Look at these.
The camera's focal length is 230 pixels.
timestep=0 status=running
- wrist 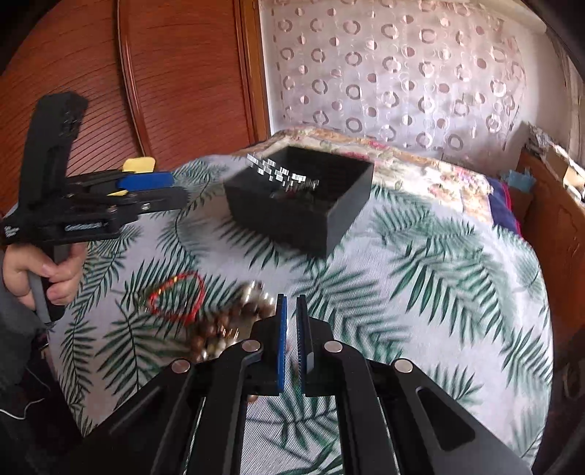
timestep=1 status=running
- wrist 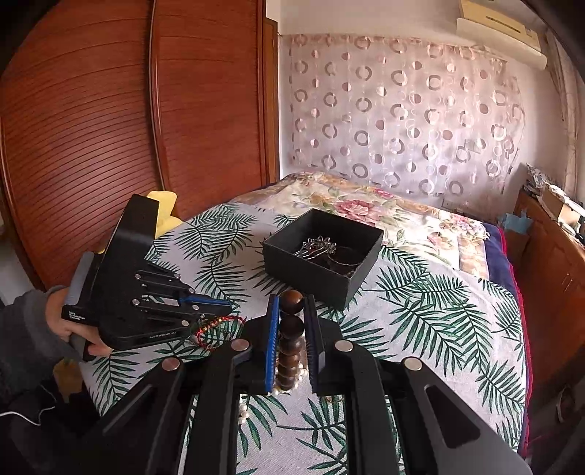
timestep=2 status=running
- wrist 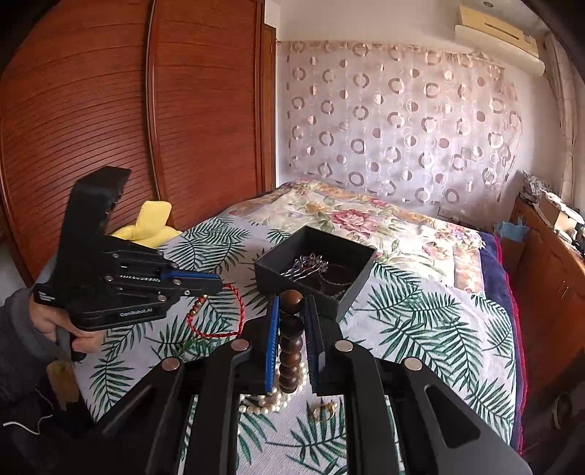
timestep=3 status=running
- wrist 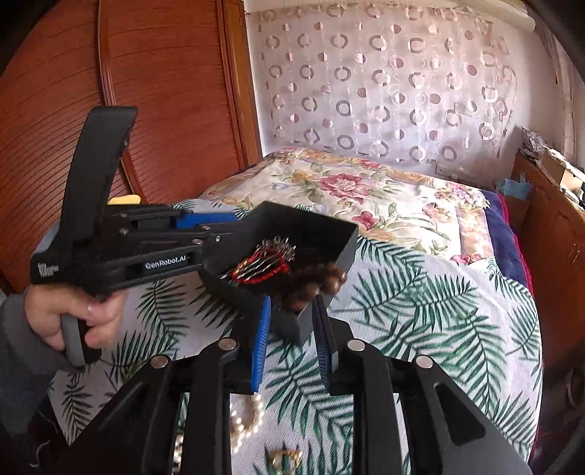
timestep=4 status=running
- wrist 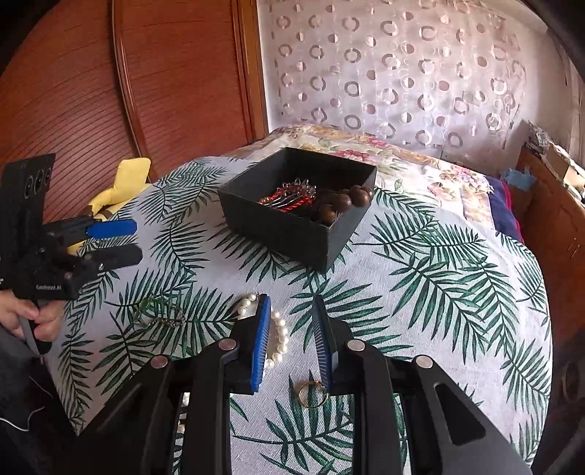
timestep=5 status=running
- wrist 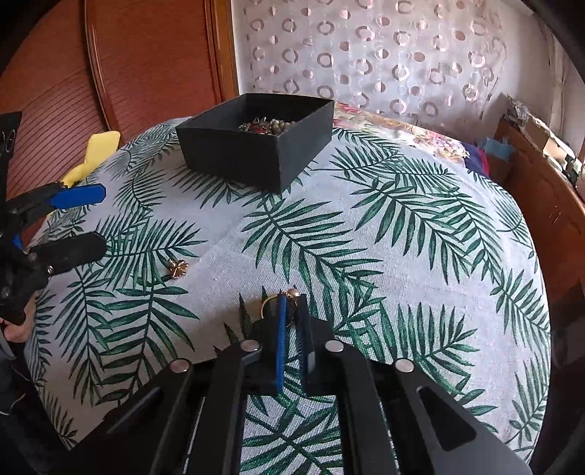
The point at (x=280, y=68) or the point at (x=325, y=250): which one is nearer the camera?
The point at (x=325, y=250)
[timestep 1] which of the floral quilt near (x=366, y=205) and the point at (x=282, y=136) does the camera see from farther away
The point at (x=282, y=136)
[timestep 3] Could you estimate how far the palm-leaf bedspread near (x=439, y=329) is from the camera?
18.1 cm
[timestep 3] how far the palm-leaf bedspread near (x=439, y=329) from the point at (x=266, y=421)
18.4 cm
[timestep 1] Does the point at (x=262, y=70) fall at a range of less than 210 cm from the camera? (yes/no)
Yes
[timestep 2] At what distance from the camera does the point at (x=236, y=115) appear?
108.1 cm
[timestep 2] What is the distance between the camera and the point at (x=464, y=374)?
18.3 cm
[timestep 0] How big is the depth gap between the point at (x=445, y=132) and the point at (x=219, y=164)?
95.5 cm
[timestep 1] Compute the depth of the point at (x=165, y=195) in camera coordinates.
63.2 cm
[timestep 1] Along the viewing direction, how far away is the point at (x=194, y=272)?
33.4 cm
